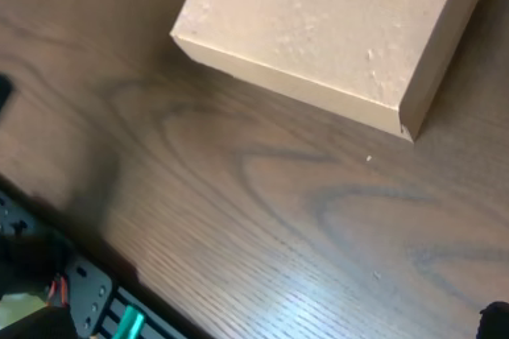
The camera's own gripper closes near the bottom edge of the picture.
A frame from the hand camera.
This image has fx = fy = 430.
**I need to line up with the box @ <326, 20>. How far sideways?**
right by 36 millimetres

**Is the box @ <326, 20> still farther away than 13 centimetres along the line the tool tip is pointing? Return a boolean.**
true

